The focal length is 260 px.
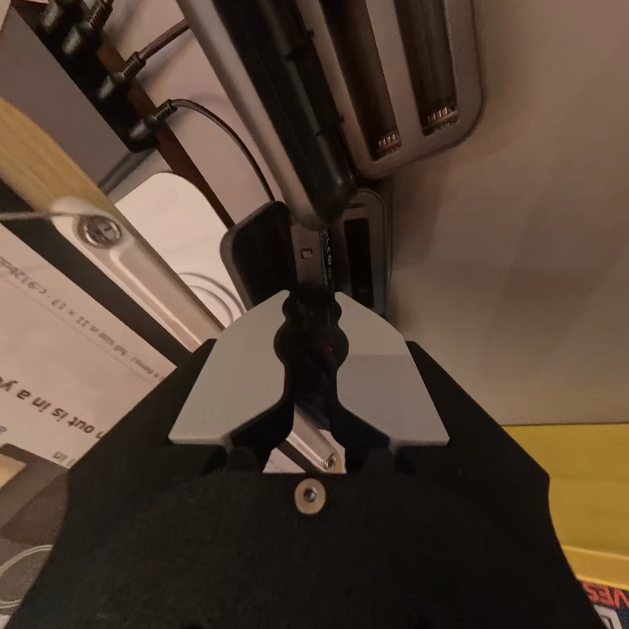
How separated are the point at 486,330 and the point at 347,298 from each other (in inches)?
5.98

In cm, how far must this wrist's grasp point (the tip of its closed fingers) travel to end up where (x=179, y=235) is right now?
14.6

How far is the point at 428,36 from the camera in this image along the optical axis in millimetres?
86

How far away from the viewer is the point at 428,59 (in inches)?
3.51

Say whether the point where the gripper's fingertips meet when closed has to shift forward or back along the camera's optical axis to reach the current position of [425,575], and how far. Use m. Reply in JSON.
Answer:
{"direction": "back", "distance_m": 0.103}

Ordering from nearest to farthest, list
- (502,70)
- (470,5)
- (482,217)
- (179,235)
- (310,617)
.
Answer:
(310,617) < (470,5) < (502,70) < (482,217) < (179,235)

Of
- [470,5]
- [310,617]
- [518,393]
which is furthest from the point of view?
[518,393]

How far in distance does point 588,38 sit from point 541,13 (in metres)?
0.02

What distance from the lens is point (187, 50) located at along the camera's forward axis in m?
0.14

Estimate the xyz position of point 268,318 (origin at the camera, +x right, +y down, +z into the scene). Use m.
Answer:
(-0.018, 0.002, 0.105)

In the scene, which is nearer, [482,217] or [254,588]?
[254,588]

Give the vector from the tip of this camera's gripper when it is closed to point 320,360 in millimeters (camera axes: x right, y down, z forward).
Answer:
(5, 39, 29)

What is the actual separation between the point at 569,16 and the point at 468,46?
6.4 cm

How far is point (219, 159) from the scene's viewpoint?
0.564ft

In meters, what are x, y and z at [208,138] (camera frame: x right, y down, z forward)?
(-0.066, -0.110, 0.165)

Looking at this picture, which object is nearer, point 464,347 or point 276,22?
point 276,22

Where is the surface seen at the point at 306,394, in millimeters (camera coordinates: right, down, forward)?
(-5, 54, 178)

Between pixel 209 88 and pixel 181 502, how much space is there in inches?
7.52

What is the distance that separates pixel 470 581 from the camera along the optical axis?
0.04 metres

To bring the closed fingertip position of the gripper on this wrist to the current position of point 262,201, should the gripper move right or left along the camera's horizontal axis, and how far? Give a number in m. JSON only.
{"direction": "left", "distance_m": 0.035}

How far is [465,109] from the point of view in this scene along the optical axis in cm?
8.9

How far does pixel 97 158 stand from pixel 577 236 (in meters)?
0.29

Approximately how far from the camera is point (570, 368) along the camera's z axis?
0.693ft

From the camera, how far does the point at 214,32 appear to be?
61 mm

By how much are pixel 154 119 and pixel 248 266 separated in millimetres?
113

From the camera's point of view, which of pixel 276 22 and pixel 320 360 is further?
pixel 320 360

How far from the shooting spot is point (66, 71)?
0.443 ft
